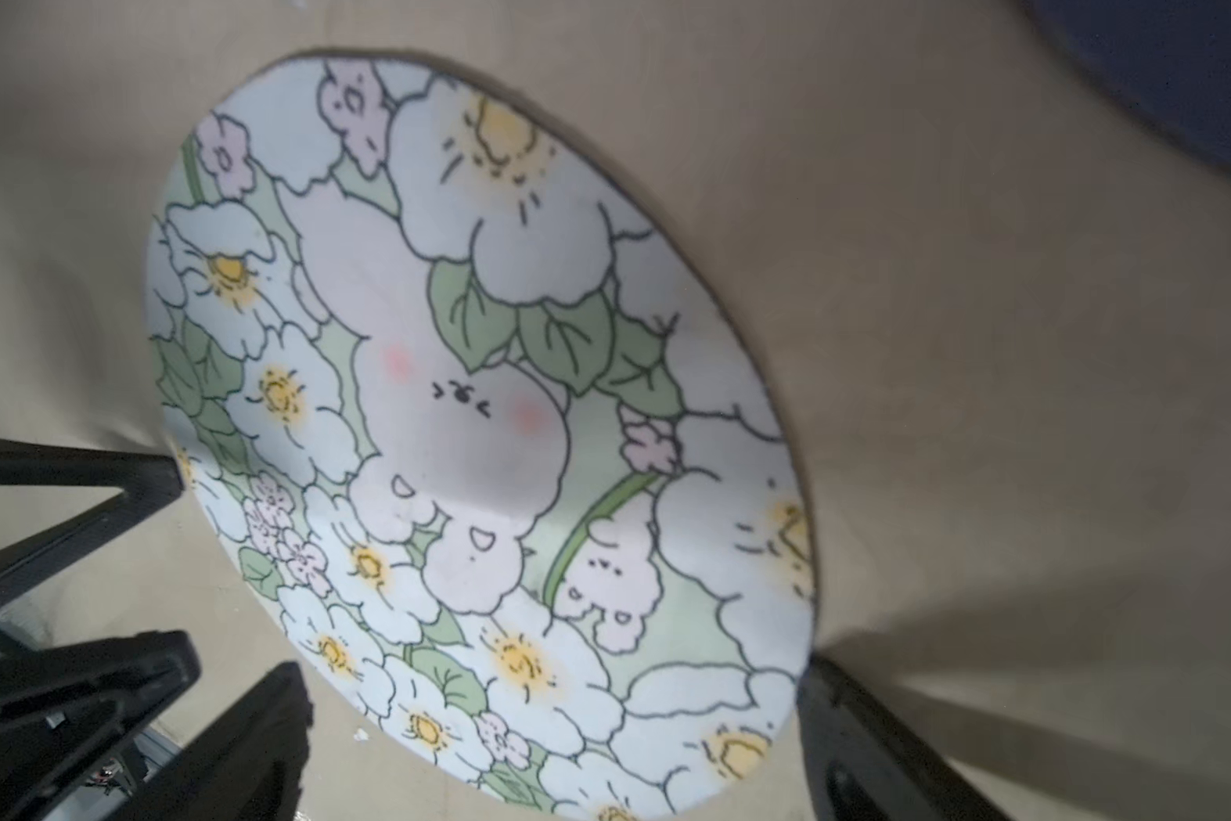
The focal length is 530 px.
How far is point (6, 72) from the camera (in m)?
0.12
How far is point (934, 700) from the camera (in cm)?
7.9
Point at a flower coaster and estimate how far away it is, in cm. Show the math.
Location: (481, 437)
Edges: (222, 101), (740, 781)
Size in pixels = sqrt((740 - 222)**2 + (781 - 101)**2) = 855 px
Actual size ~ 15.5 cm
Depth = focal length * actual size / size in pixels = 530 * 15.5 / 855 = 9.6 cm
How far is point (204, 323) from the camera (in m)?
0.12
